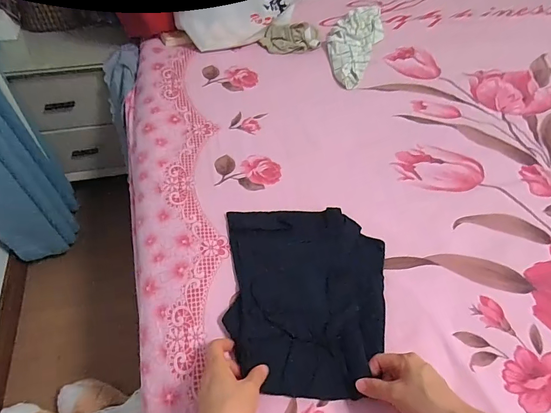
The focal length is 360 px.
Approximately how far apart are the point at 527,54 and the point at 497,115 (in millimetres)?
370

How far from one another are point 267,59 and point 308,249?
21.05 inches

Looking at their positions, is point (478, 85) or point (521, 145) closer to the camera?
point (521, 145)

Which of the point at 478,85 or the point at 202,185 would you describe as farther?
the point at 478,85

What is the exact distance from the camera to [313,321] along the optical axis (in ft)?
1.792

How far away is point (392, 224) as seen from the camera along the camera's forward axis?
0.671 m

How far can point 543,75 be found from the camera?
0.919 metres

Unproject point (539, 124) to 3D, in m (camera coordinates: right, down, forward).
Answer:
(0.598, -0.186, 0.825)

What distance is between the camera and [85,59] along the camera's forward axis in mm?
1086

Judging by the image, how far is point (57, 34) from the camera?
1.011 meters

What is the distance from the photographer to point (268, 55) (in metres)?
0.918

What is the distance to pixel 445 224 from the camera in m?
0.684

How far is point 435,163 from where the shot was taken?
751 mm

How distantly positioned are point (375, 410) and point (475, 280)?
0.920ft

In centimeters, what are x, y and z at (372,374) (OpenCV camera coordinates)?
(13.1, 22.7, 49.2)

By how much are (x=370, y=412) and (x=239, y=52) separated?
2.670 ft

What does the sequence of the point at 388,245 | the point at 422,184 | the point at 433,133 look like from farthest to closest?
the point at 433,133
the point at 422,184
the point at 388,245

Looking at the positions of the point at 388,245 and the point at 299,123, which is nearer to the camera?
the point at 388,245

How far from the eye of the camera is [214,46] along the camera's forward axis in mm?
881

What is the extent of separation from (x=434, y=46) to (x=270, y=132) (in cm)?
55.4

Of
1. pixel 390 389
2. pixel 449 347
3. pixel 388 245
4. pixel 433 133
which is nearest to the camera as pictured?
pixel 390 389

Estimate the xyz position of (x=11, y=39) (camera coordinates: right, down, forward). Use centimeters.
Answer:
(-68.2, -43.2, 94.1)

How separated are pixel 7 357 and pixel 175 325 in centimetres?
74.2
